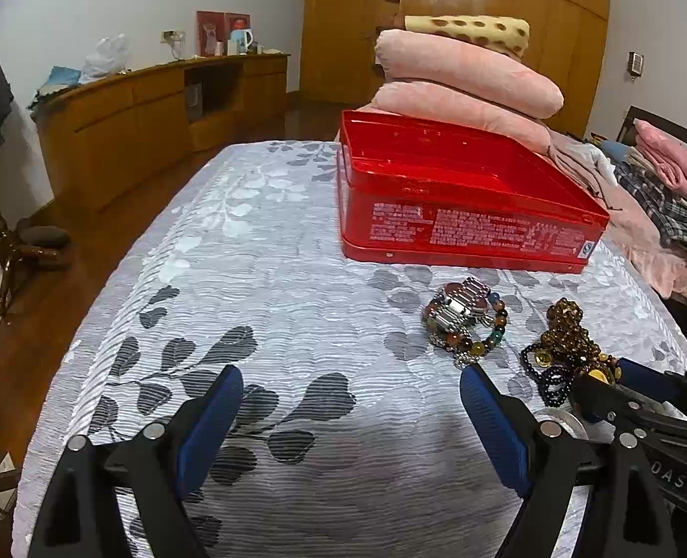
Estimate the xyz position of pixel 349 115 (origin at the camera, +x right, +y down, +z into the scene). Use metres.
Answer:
(0.007, -0.202, 0.342)

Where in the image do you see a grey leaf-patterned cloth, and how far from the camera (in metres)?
(252, 292), 0.189 metres

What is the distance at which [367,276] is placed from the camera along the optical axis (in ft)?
0.689

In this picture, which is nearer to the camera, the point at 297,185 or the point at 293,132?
the point at 297,185

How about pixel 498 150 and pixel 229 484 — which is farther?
pixel 498 150

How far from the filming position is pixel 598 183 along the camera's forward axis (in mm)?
664

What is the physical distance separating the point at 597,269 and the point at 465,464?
0.896ft

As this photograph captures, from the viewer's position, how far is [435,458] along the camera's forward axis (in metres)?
0.116

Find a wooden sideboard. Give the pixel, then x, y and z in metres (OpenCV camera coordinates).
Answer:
(151, 118), at (-1.003, -0.838, 1.204)

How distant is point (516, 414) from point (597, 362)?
0.131m

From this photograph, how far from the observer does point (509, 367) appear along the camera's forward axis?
157 millimetres

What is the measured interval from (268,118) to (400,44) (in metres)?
1.903

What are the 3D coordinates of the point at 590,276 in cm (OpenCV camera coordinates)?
(24.9, -0.4, 23.6)

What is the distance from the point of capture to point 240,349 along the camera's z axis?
156mm

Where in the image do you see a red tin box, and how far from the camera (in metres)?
(466,207), 0.191 metres

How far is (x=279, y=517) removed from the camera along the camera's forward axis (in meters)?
0.093

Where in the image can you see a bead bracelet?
[466,315]

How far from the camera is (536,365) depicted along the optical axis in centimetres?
15.8

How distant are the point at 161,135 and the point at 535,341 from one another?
1797 millimetres

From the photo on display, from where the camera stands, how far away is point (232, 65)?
66.97 inches

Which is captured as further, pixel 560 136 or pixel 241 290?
pixel 560 136
